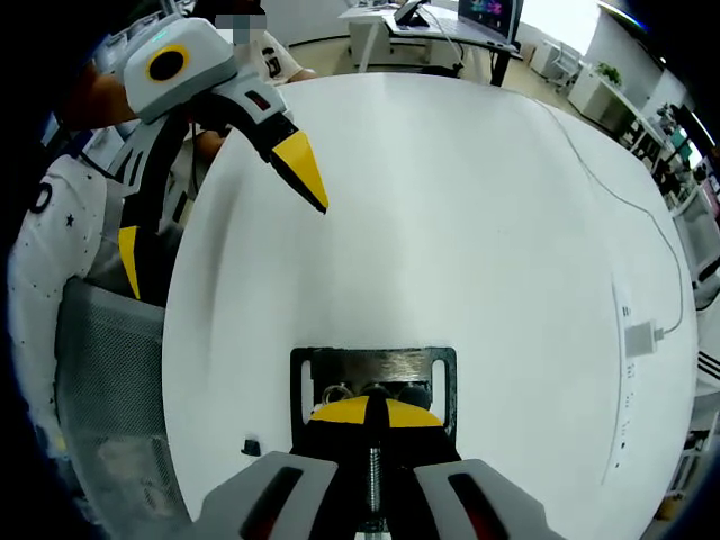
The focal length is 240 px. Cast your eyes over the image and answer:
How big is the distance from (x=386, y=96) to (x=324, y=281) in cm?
32.4

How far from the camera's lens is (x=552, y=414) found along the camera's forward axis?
16.0 cm

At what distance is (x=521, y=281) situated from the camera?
20.1cm

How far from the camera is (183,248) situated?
0.232 m

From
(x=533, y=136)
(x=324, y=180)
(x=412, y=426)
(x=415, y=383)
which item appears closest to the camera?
(x=412, y=426)

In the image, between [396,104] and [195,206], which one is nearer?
[195,206]

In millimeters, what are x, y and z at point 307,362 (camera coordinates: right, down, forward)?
(-52, 65, 188)

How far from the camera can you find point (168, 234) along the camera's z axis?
0.262m

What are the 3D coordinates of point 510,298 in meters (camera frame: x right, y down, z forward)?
(0.132, 0.012, 0.197)

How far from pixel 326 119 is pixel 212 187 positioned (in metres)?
0.189

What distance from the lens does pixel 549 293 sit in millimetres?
196

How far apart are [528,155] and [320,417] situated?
385mm

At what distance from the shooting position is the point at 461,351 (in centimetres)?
18.7

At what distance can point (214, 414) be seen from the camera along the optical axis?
17.6 centimetres

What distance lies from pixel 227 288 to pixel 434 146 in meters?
0.290

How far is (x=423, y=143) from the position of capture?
0.258 m

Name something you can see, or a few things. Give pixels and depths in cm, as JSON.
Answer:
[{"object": "vise", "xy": [371, 362], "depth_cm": 14.8}]

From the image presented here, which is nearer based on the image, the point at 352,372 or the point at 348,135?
the point at 352,372
